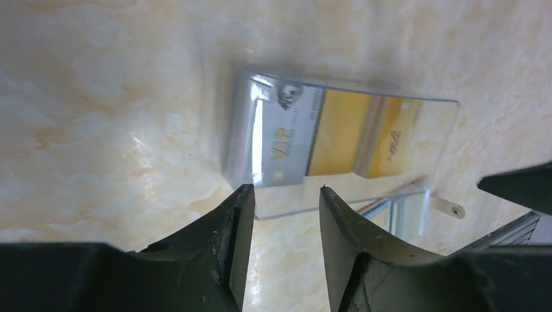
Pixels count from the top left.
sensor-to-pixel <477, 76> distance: 369 millimeters
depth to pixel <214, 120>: 224 millimeters
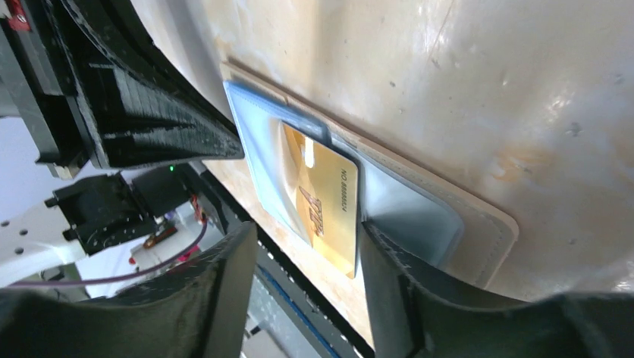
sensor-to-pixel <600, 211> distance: 72 millimeters
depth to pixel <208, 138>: 200 millimeters
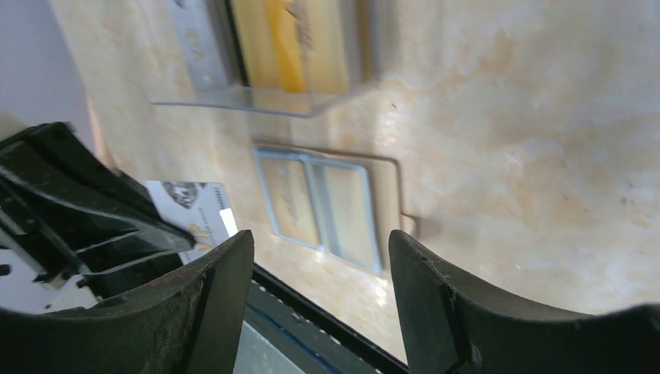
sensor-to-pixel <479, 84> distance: 171 millimeters
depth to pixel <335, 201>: 276 millimeters
